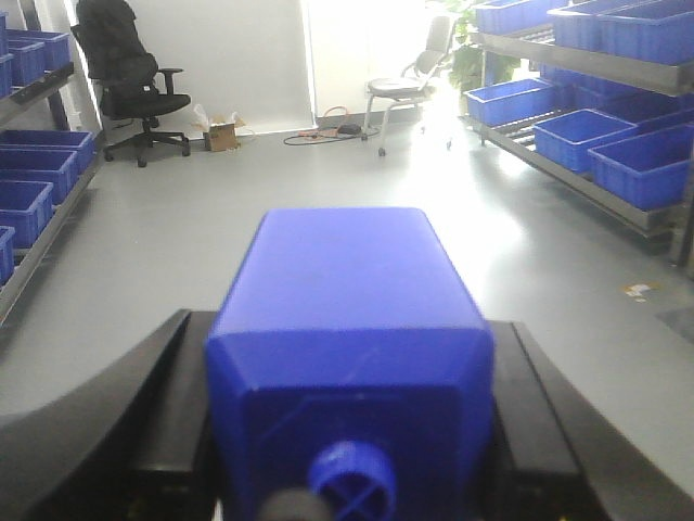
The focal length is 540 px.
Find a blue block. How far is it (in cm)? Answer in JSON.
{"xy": [347, 316], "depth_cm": 8.0}
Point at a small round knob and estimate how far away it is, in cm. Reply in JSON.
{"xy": [354, 481], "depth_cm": 7.0}
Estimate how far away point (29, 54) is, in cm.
239.4
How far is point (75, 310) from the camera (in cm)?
210.0
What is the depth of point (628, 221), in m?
2.142
